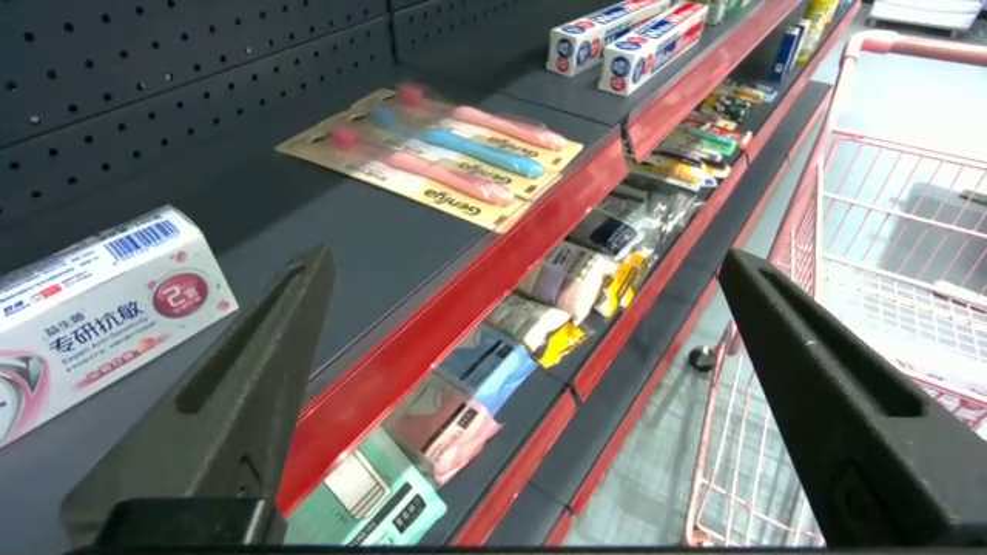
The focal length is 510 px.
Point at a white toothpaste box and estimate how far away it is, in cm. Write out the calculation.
Pixel: (125, 293)
Opposite edges: (53, 255), (123, 377)
Size in pixels = sqrt((123 - 53)**2 + (377 - 255)**2) = 141 px
Real size ~ 7.1 cm
Depth = focal length * real size / size in pixels = 510 * 7.1 / 141 = 25.7 cm
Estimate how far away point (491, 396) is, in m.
0.713
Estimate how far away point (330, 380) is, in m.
0.272
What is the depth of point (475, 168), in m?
0.415
